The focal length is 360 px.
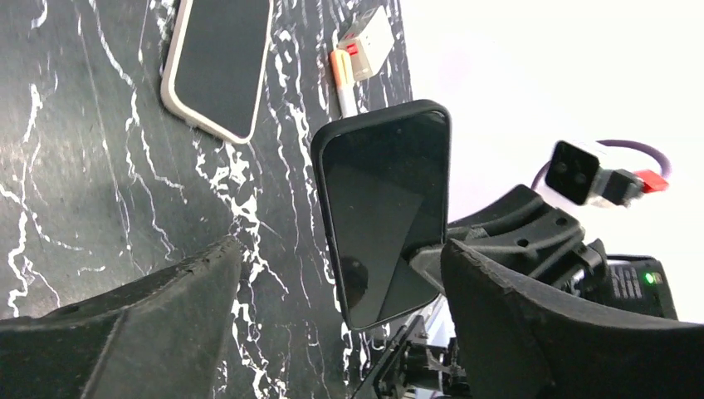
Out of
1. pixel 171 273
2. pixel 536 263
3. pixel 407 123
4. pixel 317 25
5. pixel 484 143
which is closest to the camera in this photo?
pixel 171 273

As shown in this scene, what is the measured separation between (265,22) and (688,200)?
0.685 meters

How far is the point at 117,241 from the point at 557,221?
27.9cm

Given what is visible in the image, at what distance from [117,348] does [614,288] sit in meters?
0.324

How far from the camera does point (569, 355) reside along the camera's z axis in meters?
0.065

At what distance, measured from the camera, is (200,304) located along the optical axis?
4.28 inches

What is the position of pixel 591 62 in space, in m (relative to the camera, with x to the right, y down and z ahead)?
(0.411, -0.234, 0.592)

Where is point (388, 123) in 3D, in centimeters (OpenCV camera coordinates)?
(2.1, -3.8, 17.4)

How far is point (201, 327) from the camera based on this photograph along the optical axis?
0.110 meters

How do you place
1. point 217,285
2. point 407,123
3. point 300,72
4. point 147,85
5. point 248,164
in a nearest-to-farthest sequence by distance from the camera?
point 217,285 → point 407,123 → point 147,85 → point 248,164 → point 300,72

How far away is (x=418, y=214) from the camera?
211 mm

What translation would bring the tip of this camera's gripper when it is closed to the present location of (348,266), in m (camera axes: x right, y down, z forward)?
(0.004, 0.020, 0.065)

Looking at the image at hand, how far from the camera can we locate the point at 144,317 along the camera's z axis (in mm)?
79

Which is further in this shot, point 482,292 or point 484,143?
point 484,143

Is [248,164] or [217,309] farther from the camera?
[248,164]

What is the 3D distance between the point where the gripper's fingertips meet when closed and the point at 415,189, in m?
0.071

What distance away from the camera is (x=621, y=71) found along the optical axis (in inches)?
22.68

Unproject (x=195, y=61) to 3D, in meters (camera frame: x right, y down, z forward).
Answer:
(-0.102, -0.096, 0.242)

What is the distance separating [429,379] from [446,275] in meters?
0.422

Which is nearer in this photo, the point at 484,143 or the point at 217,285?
the point at 217,285

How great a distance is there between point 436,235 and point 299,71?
237 millimetres

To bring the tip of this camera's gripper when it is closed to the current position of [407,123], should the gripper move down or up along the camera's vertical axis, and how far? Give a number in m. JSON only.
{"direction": "up", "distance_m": 0.057}

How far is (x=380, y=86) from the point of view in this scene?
56.0 centimetres

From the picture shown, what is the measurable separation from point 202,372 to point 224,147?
0.638 ft

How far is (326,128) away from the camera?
17.1 centimetres

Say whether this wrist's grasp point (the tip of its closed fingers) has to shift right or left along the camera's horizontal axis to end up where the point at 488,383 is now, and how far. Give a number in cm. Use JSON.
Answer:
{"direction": "right", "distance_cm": 4.3}

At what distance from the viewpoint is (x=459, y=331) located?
12.6 centimetres
